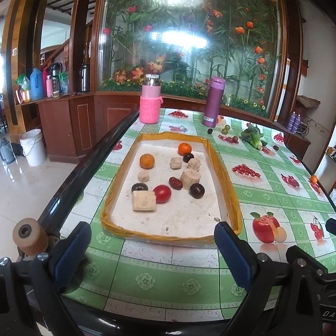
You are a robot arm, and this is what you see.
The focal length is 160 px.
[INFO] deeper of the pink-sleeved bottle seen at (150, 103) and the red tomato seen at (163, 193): the pink-sleeved bottle
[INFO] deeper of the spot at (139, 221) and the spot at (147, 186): the spot at (147, 186)
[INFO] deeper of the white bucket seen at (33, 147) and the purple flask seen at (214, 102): the white bucket
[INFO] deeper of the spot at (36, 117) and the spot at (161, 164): the spot at (36, 117)
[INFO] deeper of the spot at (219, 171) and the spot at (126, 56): the spot at (126, 56)
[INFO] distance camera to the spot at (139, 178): 295mm
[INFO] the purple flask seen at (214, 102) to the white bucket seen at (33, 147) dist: 1777mm
